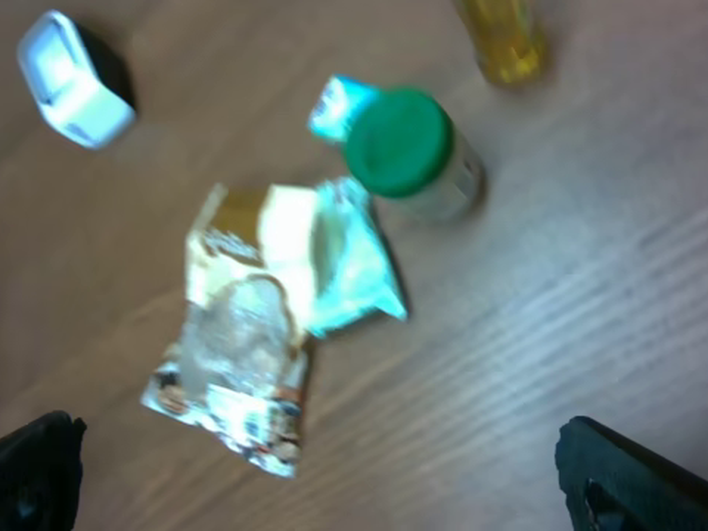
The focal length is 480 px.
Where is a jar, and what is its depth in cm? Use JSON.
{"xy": [412, 160], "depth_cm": 27.6}
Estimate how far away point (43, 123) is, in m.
0.698
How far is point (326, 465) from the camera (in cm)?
36.1
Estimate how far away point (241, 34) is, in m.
0.503
